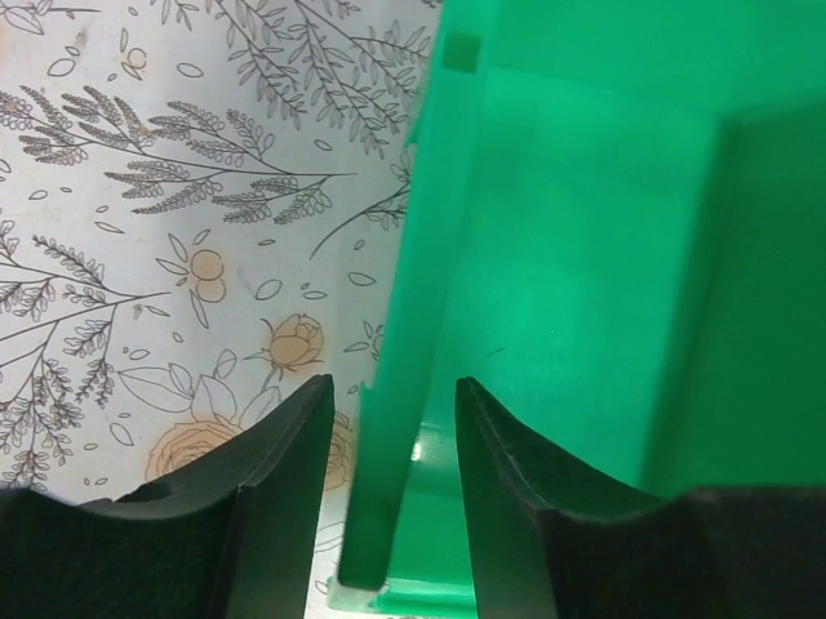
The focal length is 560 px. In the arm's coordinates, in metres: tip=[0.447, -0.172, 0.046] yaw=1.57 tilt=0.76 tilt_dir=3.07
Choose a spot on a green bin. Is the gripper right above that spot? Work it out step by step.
Green bin: at (627, 258)
Going straight down, the gripper lands at: (394, 385)
Offset right in the image ≈ 0.080 m
Offset up in the image ≈ 0.034 m
Image right, in the arm's axes = (cos(yaw), sin(yaw)) = (cos(1.57), sin(1.57)) = (0.001, 1.000)
Image up, in the arm's axes = (-sin(yaw), cos(yaw)) = (-1.000, 0.001)
Move = offset right × image right + offset up × image up = 0.080 × (0.001, 1.000) + 0.034 × (-1.000, 0.001) = (-0.034, 0.080) m
New position = tip + move = (0.447, -0.172) + (-0.034, 0.080) = (0.413, -0.092) m
Distance to move = √((-0.034)² + 0.080²) = 0.087 m
Lined up (within 0.02 m)? 0.087 ≥ 0.02, so no
